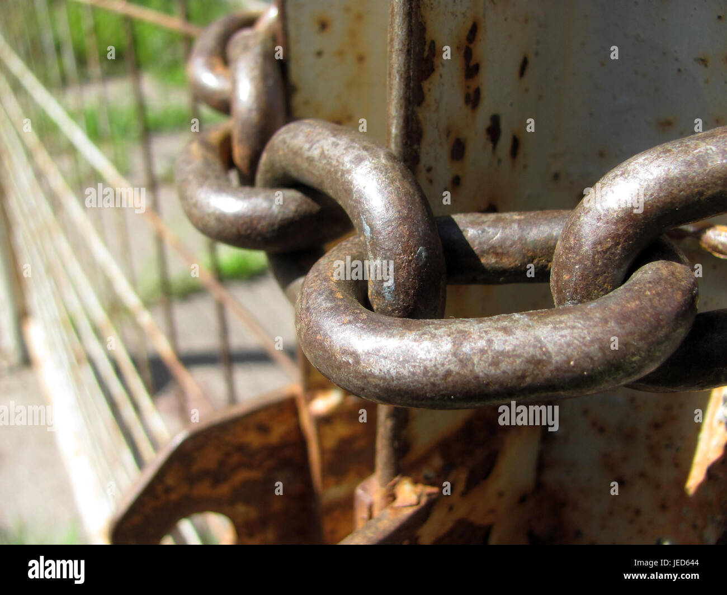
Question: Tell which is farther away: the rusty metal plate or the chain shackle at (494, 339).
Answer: The more distant is the rusty metal plate.

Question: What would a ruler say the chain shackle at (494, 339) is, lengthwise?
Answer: It comes to about 53 mm.

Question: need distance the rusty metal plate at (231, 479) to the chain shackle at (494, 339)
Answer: 110 mm

